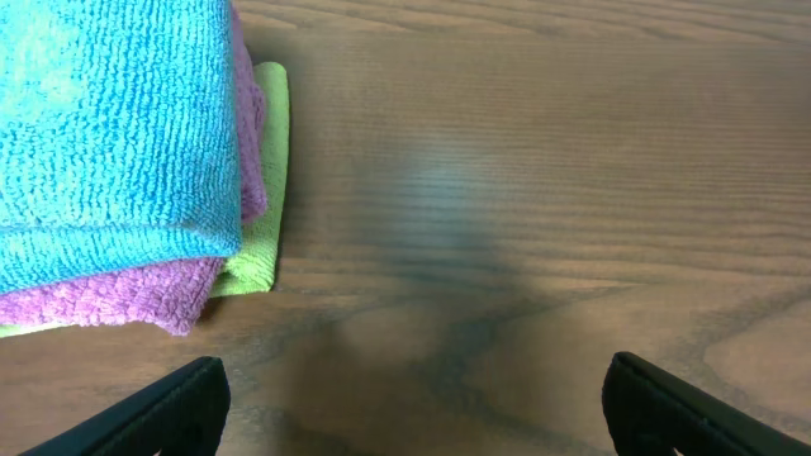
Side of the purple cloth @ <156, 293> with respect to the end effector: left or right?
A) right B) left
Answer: B) left
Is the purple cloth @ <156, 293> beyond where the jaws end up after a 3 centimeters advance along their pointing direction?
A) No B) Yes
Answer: B) Yes
